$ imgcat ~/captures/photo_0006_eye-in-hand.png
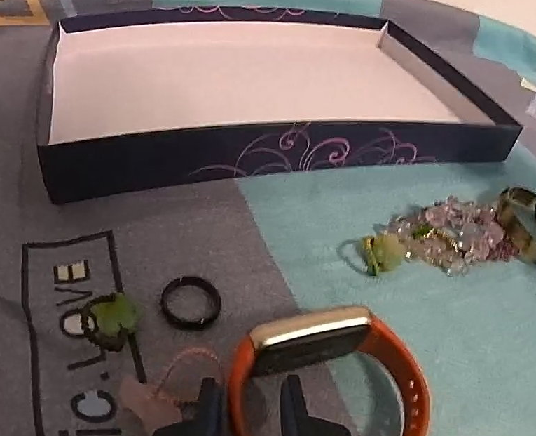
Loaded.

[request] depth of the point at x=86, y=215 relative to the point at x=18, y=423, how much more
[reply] roughly 2.8 in
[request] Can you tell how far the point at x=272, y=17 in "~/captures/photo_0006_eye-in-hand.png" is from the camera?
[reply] roughly 13.5 in
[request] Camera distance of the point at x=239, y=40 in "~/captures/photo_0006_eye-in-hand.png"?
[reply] roughly 13.3 in
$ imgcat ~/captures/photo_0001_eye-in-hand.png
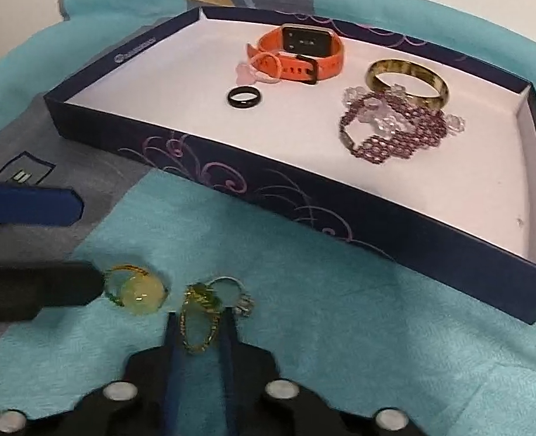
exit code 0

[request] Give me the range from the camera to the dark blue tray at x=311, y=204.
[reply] roughly 5.6 in
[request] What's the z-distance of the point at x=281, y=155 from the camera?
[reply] roughly 7.4 in
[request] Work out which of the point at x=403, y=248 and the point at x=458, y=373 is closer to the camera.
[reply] the point at x=458, y=373
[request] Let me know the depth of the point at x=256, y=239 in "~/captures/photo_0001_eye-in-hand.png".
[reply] roughly 6.0 in
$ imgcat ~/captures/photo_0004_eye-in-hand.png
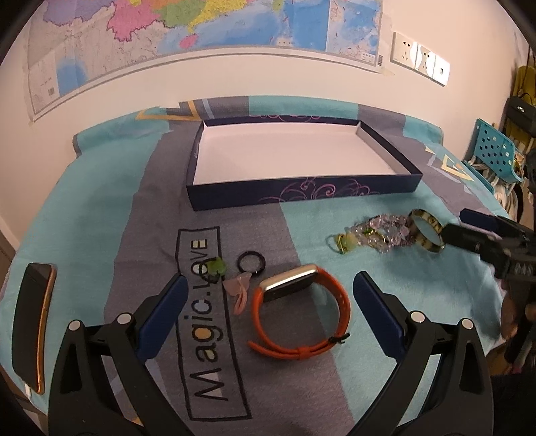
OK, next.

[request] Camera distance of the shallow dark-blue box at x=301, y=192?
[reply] roughly 8.2 in
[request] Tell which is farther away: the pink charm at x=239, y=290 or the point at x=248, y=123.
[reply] the point at x=248, y=123
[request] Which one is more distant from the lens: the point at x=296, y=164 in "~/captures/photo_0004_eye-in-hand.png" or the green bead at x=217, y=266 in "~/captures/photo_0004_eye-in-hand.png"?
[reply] the point at x=296, y=164 in "~/captures/photo_0004_eye-in-hand.png"
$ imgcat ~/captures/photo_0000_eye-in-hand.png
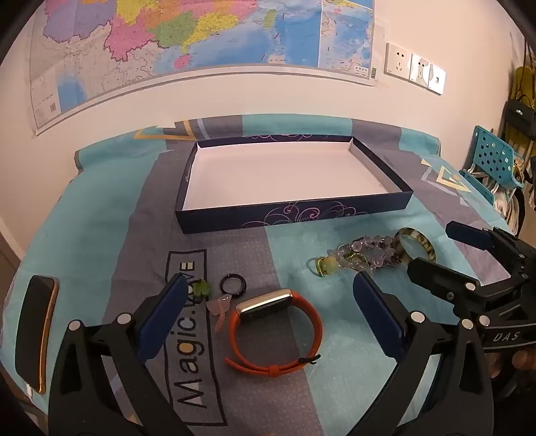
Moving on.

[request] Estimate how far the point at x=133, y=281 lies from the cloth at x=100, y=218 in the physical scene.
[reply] roughly 5.4 in
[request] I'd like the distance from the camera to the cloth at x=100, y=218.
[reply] roughly 8.6 in
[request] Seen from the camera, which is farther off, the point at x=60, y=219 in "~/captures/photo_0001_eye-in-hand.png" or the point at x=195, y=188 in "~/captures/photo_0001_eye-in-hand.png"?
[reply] the point at x=195, y=188 in "~/captures/photo_0001_eye-in-hand.png"
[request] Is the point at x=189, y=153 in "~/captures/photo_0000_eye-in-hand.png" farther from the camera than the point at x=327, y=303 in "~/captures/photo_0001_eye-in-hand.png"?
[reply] yes
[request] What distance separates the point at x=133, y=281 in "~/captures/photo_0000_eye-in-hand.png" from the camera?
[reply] roughly 6.3 in
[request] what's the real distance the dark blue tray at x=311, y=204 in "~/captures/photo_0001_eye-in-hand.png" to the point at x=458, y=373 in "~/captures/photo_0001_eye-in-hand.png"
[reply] roughly 3.5 in
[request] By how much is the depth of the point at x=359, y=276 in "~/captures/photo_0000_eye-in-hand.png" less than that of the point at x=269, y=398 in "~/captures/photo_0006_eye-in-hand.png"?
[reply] 1.4 in
